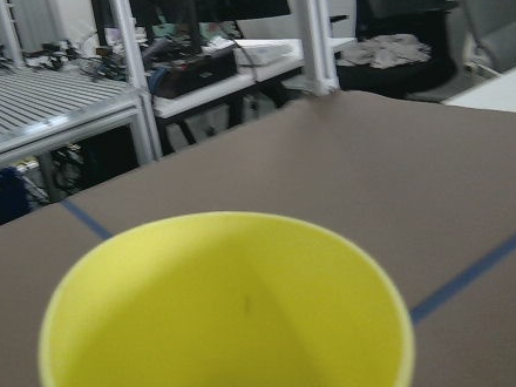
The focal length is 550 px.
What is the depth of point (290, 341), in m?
0.14
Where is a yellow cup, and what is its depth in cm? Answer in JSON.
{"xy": [209, 303], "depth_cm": 13.9}
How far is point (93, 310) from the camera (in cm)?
12.3
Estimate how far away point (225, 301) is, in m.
0.14
